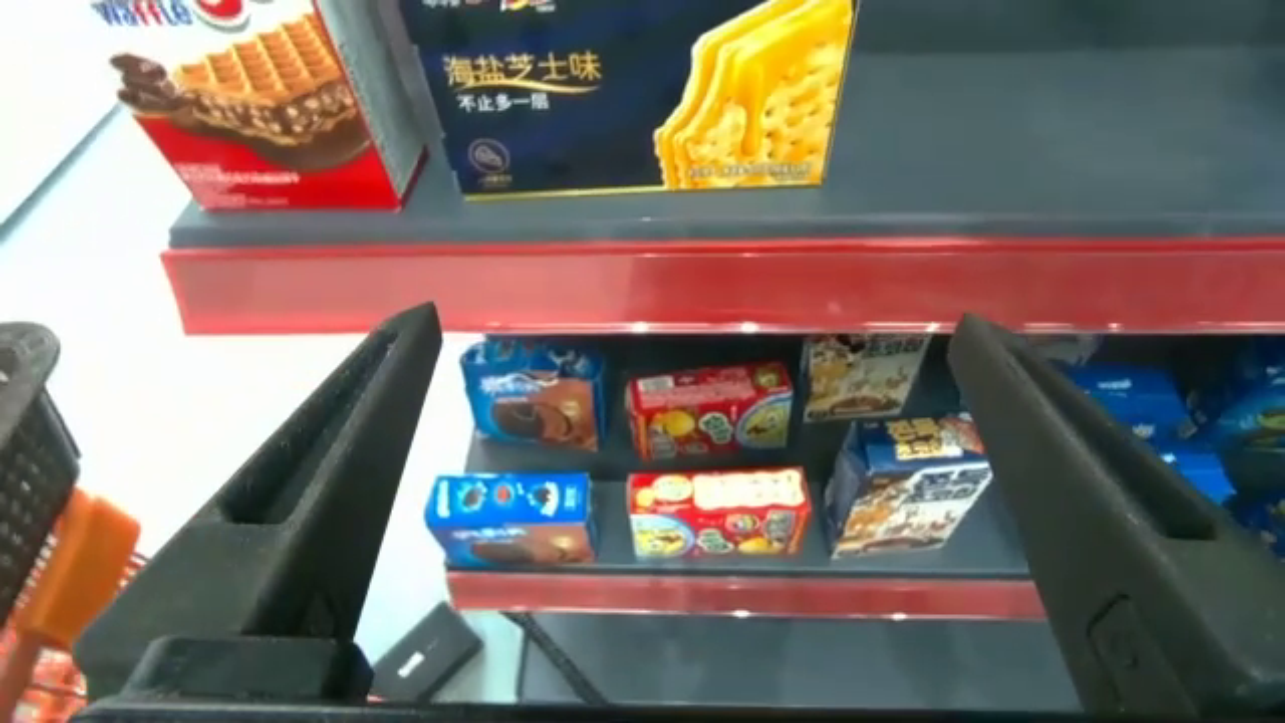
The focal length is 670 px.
**Question:** Give an estimate of the overall length of the red box at (703, 410). Report lengths in inches. Answer in JSON.
**Answer:** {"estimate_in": 5.7}

**Question:** Along the viewing direction, how far away is the red shelf lip at (774, 284) in inches? Answer in JSON.
**Answer:** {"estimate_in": 10.7}

**Question:** wondering how long the dark blue biscuit box at (502, 519) is
Report lengths in inches. Answer in JSON.
**Answer:** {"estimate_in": 5.3}

**Question:** How far away does the red box at (703, 410) sit from the point where this was shot in inches? Answer in JSON.
**Answer:** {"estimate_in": 23.3}

